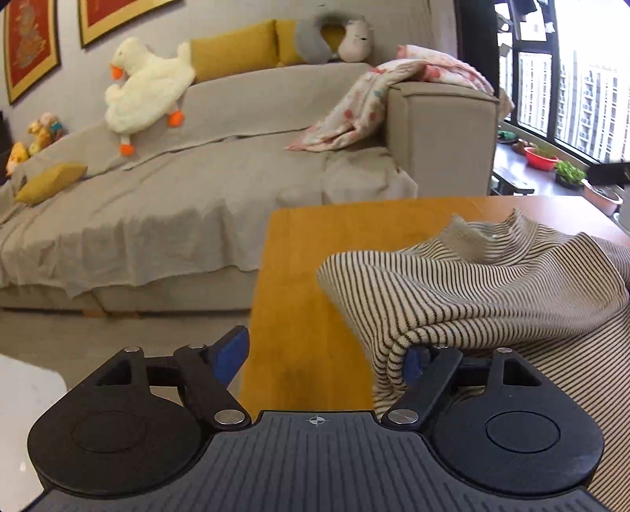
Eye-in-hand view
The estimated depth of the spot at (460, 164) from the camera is six hundred three millimetres.
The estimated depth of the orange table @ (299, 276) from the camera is two hundred sixty-six millimetres.
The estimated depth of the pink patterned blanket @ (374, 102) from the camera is six hundred eighty-five millimetres.
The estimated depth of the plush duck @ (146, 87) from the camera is one thousand six millimetres.
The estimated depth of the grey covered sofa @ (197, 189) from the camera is seven hundred six millimetres.
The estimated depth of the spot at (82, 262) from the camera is seven hundred forty-one millimetres.
